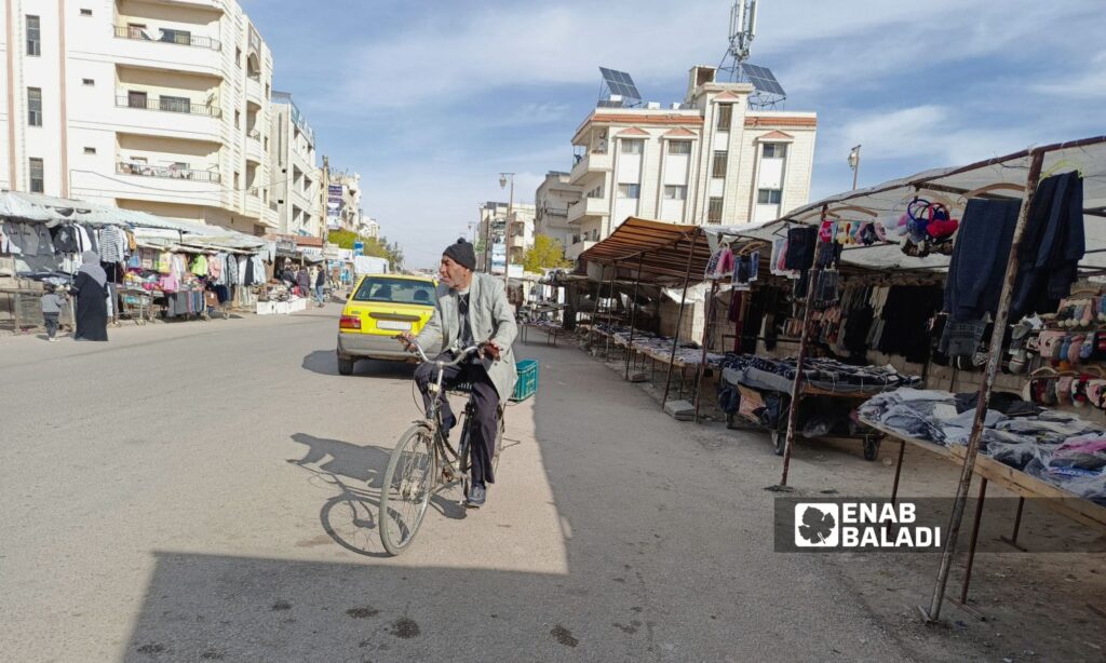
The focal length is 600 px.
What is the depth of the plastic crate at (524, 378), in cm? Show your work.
Opposite edges: (528, 359), (520, 402)
True size: about 40.4 cm
Size in pixels = sqrt((528 - 520)^2 + (402 - 359)^2) = 44 px
Depth = focal length * true size / size in pixels = 600 * 40.4 / 44 = 550.9 cm
